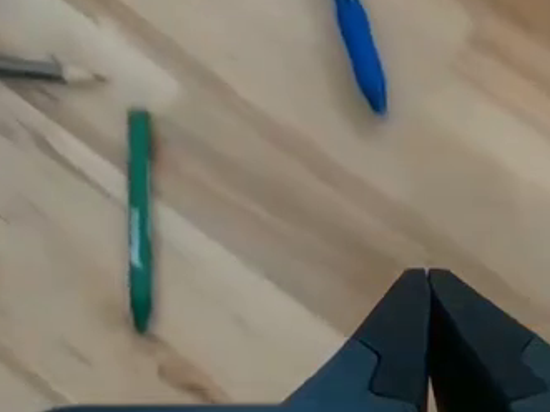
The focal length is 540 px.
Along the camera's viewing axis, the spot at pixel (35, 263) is 9.8 inches out.
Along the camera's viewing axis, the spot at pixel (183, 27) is 9.1 inches out.
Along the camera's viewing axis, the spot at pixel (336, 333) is 8.2 inches out.
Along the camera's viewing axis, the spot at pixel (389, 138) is 8.0 inches out.
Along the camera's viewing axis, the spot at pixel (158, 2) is 9.2 inches out.
